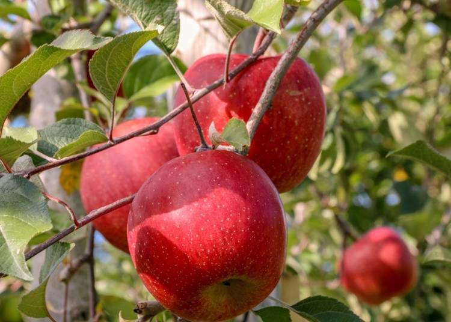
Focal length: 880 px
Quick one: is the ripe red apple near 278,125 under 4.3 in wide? Yes
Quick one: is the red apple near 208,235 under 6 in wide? Yes
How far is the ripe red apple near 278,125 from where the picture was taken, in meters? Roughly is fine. Depth: 0.49 m.
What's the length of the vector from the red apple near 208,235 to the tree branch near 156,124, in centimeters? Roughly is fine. The distance is about 7 cm.
